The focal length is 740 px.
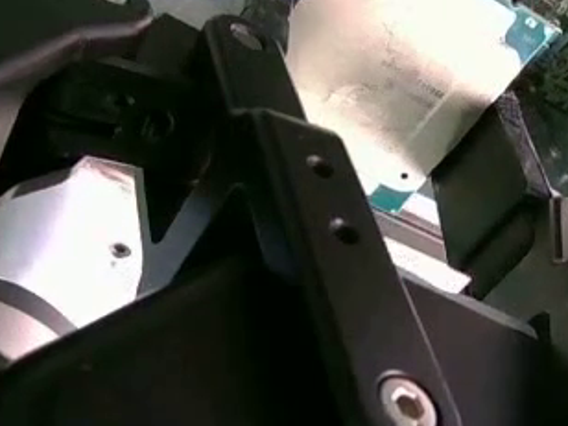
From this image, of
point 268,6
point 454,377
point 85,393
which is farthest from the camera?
point 268,6

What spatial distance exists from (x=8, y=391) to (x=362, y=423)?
30 millimetres

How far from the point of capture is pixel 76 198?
411 millimetres

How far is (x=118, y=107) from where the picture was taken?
0.349 ft

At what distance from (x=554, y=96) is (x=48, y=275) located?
282 millimetres

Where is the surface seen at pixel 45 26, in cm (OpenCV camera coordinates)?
(-3.0, -2.4, 9.4)

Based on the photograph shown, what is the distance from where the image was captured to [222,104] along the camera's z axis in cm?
10.1

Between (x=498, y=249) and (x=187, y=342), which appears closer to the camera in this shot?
(x=187, y=342)

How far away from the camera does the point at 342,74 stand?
0.143 metres

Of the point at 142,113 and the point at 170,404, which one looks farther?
the point at 142,113

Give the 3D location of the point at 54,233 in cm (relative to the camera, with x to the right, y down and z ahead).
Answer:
(-12.4, 1.1, 40.4)

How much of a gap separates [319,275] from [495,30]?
0.083 metres

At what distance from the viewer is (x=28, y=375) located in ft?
0.211

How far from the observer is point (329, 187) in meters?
0.089

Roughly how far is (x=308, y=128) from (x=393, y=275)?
25 millimetres

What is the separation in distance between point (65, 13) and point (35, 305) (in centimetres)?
30.8

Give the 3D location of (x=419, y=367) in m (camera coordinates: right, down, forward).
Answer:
(0.013, 0.015, 0.072)

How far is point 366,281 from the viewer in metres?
0.078

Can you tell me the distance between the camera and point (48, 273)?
0.404 m

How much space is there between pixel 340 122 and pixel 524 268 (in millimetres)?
49

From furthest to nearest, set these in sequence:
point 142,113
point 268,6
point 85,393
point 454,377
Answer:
point 268,6, point 142,113, point 454,377, point 85,393

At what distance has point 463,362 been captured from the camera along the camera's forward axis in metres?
0.087
